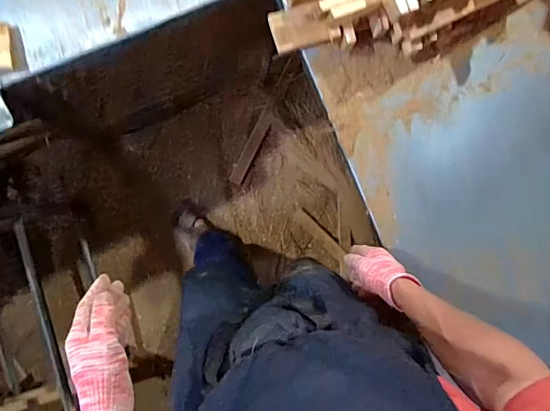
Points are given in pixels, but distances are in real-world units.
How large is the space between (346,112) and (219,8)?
712mm

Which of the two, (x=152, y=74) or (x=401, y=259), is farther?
(x=152, y=74)

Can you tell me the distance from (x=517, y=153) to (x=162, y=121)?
1.020 metres

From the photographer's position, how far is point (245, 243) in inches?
56.00

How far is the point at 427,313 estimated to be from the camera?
22.48 inches

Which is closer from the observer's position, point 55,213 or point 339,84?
point 339,84

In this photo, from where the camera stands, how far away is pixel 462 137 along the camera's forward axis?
0.821 meters

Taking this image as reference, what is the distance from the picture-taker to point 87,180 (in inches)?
53.36

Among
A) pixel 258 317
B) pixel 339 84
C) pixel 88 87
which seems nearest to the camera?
pixel 258 317

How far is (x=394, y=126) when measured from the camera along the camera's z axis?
807mm

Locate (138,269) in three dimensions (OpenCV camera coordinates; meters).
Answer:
(-0.444, 0.207, 1.371)

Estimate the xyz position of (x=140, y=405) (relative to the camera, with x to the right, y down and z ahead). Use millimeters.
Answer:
(-426, 637, 1340)

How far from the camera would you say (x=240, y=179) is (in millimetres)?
1406

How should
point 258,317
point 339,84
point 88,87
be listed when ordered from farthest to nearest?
point 88,87, point 339,84, point 258,317

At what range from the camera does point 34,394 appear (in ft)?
3.754

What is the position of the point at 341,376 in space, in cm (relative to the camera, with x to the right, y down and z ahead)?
(5.5, 14.3, 35.0)

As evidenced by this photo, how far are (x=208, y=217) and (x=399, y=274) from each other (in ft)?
2.810

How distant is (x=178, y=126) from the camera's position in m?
1.385

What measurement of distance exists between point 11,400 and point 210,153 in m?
0.893

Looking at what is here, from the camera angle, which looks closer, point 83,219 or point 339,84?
point 339,84

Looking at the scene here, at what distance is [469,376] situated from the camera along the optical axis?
1.595 ft

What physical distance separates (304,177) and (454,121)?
2.162 ft

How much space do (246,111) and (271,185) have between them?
0.849ft
